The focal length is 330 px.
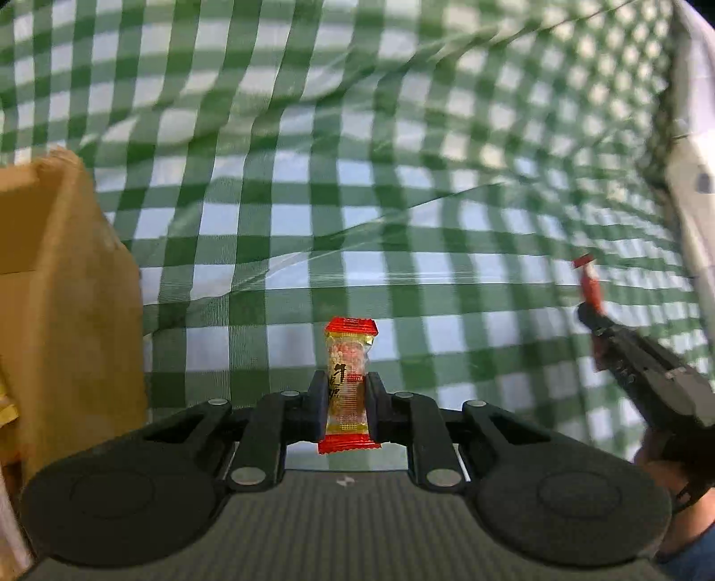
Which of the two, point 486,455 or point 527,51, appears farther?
point 527,51

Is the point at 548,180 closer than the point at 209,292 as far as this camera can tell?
No

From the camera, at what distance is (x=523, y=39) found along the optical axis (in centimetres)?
26.4

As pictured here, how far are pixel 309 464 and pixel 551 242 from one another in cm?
33.3

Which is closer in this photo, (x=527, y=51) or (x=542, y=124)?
(x=527, y=51)

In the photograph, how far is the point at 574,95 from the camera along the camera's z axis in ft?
1.060

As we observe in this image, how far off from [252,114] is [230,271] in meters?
0.146

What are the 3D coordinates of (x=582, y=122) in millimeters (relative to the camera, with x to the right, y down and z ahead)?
(348, -261, 349)

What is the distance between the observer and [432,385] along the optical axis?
235 millimetres

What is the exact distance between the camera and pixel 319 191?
11.11 inches

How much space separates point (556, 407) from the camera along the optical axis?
247mm

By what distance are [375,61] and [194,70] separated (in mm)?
174

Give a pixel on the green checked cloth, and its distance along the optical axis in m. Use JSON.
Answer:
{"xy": [358, 201], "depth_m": 0.286}

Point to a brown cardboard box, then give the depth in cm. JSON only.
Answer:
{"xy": [67, 291], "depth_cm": 10.4}

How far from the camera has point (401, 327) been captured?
0.248 m

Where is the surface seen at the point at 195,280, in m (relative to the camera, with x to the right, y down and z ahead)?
(-0.114, -0.013, 0.229)

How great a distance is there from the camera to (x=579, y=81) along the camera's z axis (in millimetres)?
307

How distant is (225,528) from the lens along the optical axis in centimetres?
4.3

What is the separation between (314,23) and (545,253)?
0.332 meters
